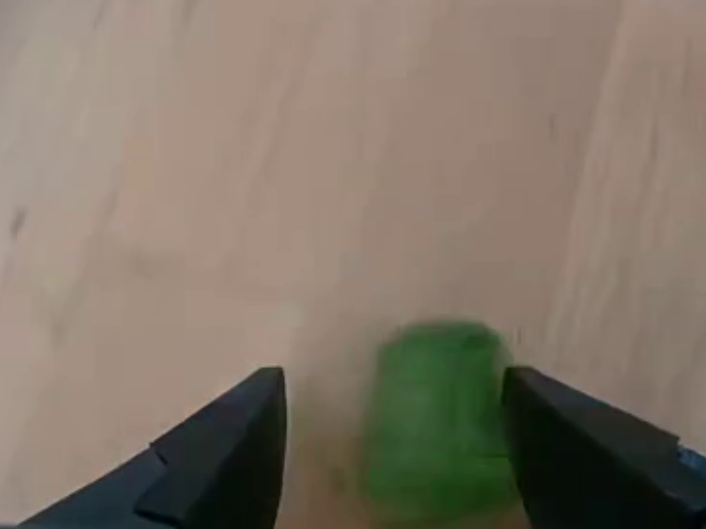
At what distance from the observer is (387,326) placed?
123mm

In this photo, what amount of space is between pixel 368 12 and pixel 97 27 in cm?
6.1

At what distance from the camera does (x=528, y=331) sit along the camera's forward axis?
122mm

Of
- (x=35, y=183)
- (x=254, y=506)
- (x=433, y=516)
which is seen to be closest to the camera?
(x=254, y=506)

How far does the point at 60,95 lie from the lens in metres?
0.138

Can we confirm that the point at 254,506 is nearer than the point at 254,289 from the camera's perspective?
Yes

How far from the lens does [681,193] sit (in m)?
0.129

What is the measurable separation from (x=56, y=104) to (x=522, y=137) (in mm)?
101

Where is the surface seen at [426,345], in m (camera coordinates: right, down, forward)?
(0.014, 0.016, 0.120)

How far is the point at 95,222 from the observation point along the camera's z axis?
130 mm

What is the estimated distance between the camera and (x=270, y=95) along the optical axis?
0.449 ft

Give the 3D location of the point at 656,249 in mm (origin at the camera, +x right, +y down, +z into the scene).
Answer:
(61, -3, 126)

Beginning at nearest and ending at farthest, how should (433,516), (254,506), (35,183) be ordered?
(254,506)
(433,516)
(35,183)

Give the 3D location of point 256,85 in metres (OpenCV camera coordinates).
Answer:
(-0.021, -0.039, 0.138)

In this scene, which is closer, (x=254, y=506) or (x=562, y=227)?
(x=254, y=506)

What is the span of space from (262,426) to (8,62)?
0.364 feet

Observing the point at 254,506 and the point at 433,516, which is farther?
the point at 433,516

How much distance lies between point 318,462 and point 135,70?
3.69 inches

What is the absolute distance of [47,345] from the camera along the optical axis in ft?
0.406

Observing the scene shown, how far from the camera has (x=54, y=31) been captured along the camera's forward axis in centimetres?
14.3

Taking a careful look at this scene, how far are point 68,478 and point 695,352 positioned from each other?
0.406 ft

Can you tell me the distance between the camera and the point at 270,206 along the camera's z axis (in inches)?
5.13

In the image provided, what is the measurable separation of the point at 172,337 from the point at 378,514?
0.053 meters
